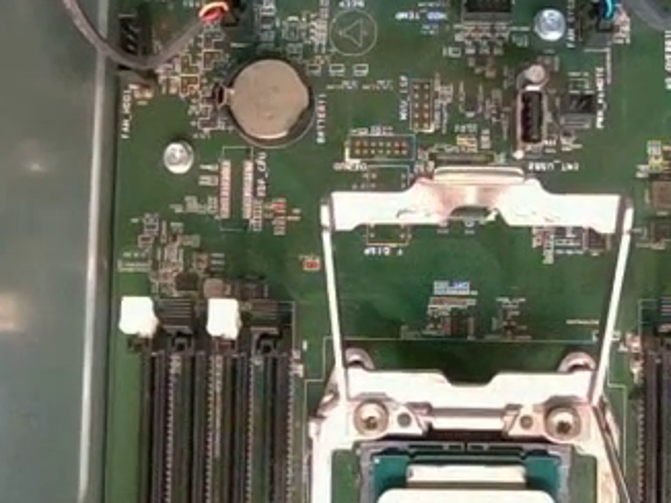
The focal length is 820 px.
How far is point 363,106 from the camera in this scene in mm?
209

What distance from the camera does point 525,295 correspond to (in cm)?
20.1

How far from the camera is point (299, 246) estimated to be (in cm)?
20.9

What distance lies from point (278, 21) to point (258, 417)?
101 millimetres

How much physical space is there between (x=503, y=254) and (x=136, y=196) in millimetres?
94

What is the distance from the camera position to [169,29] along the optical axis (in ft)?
0.710

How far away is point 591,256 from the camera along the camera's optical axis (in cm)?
19.9

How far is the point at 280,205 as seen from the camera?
0.210m

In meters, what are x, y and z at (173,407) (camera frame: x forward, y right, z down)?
(0.208, -0.039, 0.038)

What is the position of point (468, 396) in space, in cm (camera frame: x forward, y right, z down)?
(19.3, 3.2, 3.5)

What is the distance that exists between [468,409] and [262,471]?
5.4 cm

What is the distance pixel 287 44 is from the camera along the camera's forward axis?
0.213 metres

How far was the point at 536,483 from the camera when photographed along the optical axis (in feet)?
0.630

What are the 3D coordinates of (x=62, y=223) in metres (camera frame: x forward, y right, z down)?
(0.196, -0.062, -0.006)

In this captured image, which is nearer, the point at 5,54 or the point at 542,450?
the point at 5,54

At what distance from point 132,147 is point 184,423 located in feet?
0.233

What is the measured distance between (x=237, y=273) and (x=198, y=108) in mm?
44

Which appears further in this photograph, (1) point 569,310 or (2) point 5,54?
(1) point 569,310

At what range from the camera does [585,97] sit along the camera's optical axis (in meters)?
0.194

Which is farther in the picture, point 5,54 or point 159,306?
point 159,306

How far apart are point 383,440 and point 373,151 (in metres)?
0.072
